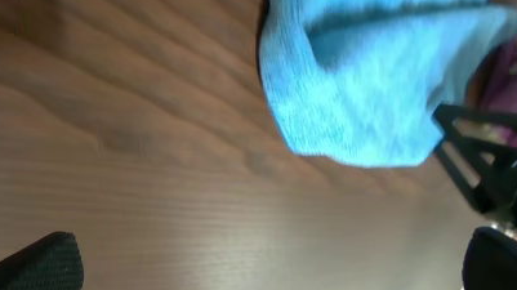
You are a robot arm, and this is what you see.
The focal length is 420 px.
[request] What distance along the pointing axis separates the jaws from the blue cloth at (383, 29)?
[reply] 17.6 cm forward.
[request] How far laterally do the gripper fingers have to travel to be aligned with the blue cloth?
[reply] 7.2 cm to the right or so.
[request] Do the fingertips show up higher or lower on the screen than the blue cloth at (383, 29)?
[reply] In the picture, the fingertips appear lower than the blue cloth at (383, 29).
